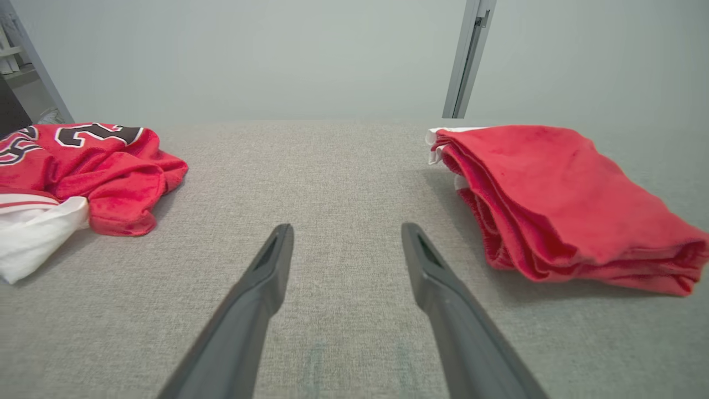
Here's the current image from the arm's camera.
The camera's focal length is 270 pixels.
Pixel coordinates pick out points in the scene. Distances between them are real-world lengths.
> How far is the spot at (366,334) from the spot at (133,169)? Reply in plain English.
Straight-line distance, the spot at (366,334) to the spot at (133,169): 23.9 centimetres.
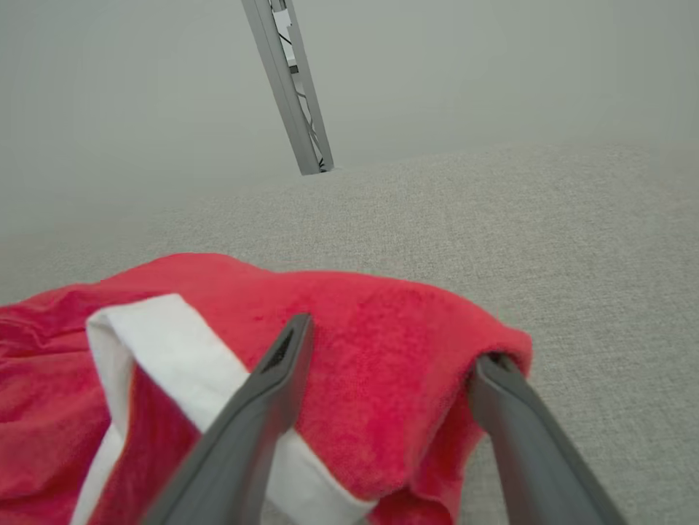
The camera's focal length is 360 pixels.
> How far is the spot at (394,292) from the spot at (380,230)? Reply in plain English.
Straight-line distance, the spot at (394,292) to the spot at (380,230): 16.0 centimetres.
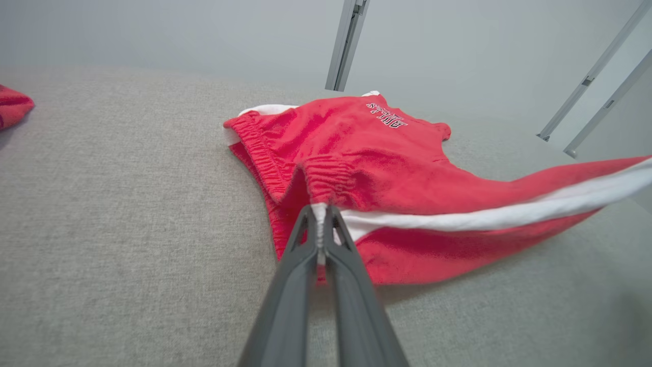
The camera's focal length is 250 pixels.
> How far is the spot at (450,323) from the spot at (545,326)? Reply in plain English.
Straight-line distance, the spot at (450,323) to the spot at (545,326): 8.5 centimetres.
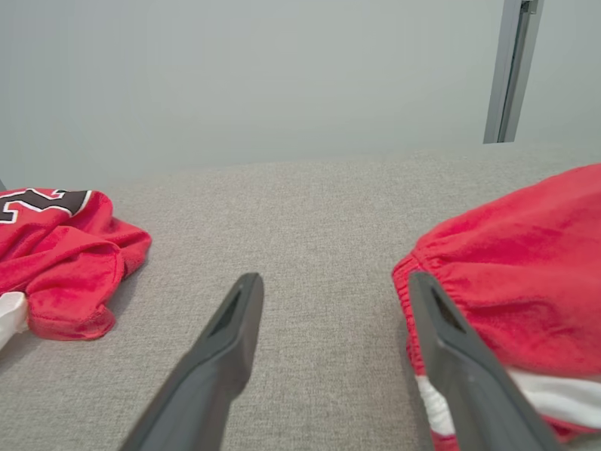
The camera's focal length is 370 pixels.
> How far is the spot at (71,449) from the spot at (445,439)? Reply in plain English.
Straight-line distance, the spot at (71,449) to the spot at (445,439): 17.2 centimetres.
